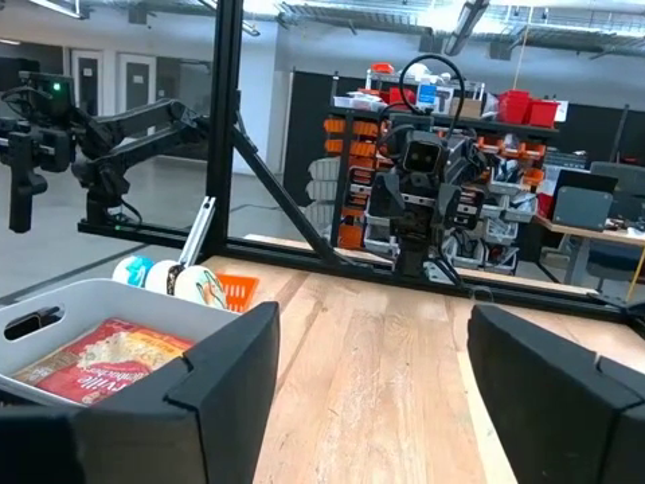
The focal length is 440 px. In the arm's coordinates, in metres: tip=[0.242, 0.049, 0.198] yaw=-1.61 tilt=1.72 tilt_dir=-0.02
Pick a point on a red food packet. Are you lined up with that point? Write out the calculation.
Red food packet: at (100, 356)
Spot straight below the gripper: below the image
Offset right in the image ≈ -0.187 m
Offset up in the image ≈ 0.232 m
Image right, in the arm's axes = (cos(yaw), sin(yaw)) = (cos(-1.61), sin(-1.61)) = (-0.039, -0.999)
Image up, in the arm's axes = (-sin(yaw), cos(yaw)) = (0.999, -0.039)
Move = offset right × image right + offset up × image up = -0.187 × (-0.039, -0.999) + 0.232 × (0.999, -0.039) = (0.239, 0.178) m
Target = tip + move = (0.242, 0.049) + (0.239, 0.178) = (0.481, 0.227) m
Distance to move = √(0.239² + 0.178²) = 0.298 m
Lined up (within 0.02 m)? 0.298 ≥ 0.02, so no
